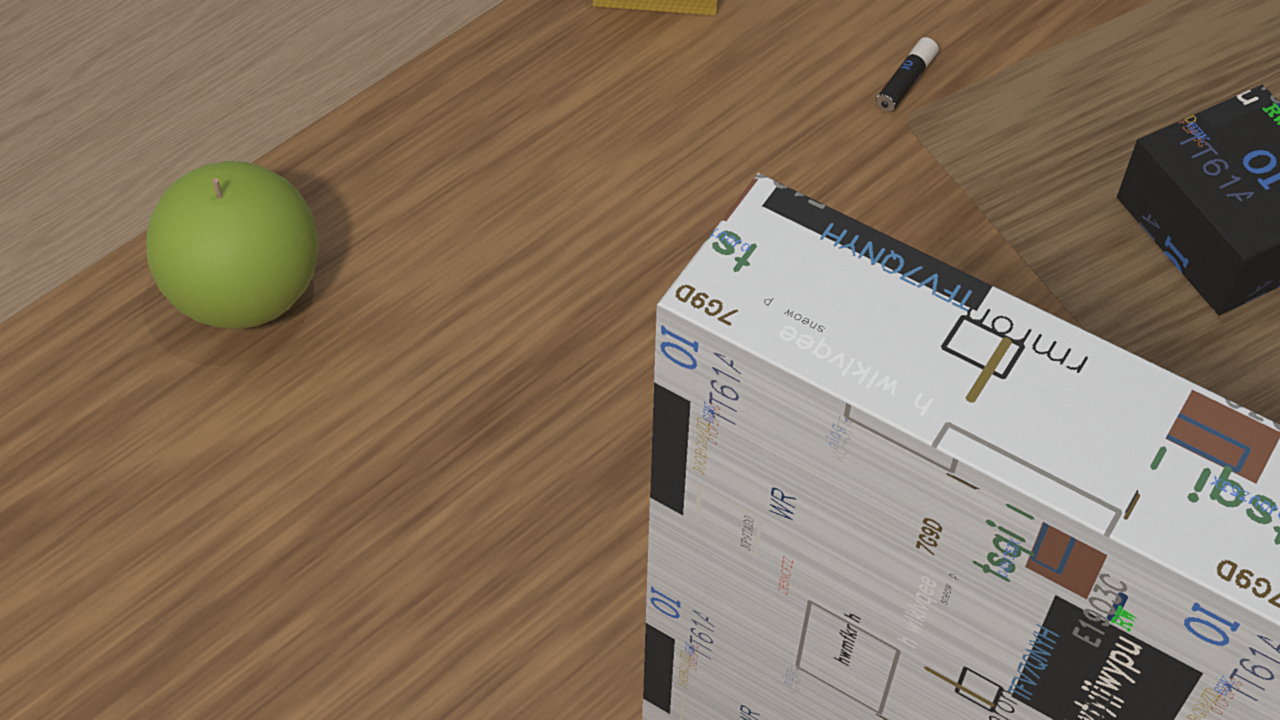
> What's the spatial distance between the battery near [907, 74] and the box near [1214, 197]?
6.2 inches
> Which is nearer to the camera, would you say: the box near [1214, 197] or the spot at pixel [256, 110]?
the box near [1214, 197]
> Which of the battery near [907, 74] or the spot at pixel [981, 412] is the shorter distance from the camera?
the spot at pixel [981, 412]
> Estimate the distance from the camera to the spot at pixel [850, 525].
19.9 inches
